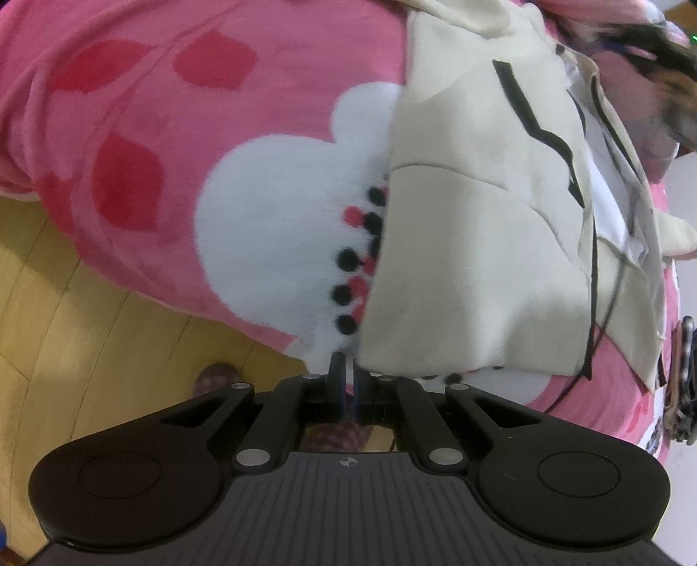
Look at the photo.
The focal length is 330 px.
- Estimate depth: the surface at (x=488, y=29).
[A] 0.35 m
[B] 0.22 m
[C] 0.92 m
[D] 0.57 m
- [B]
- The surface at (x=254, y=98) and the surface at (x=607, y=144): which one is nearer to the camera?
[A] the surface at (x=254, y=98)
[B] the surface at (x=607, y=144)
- [A]
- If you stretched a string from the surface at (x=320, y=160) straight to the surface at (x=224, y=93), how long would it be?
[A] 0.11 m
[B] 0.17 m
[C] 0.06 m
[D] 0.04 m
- [C]
